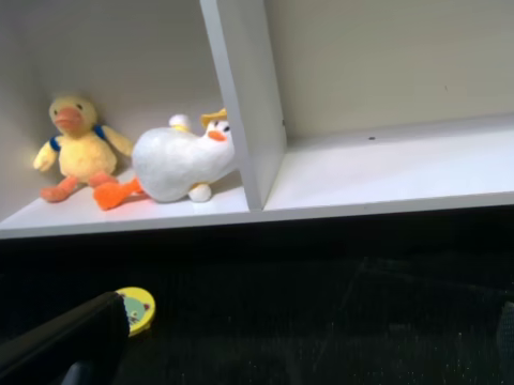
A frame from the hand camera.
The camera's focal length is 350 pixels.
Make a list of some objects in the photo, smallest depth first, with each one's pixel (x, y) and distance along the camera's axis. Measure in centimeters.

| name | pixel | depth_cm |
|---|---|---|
| white duck plush toy | [170, 164] | 34.2 |
| yellow duck plush toy | [84, 153] | 42.5 |

